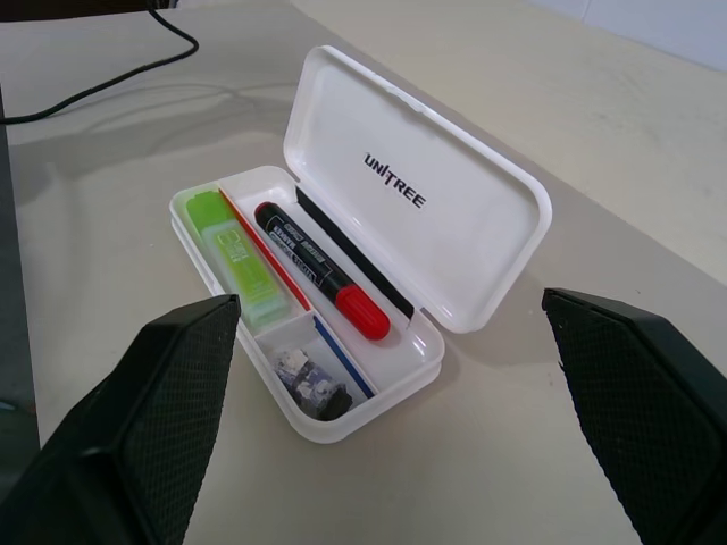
measured distance the spot at (53, 382) to the spot at (626, 85) (metres) = 0.594
depth to the spot at (422, 337) (metres) = 0.235
the spot at (626, 85) distance to camera (metres) = 0.499
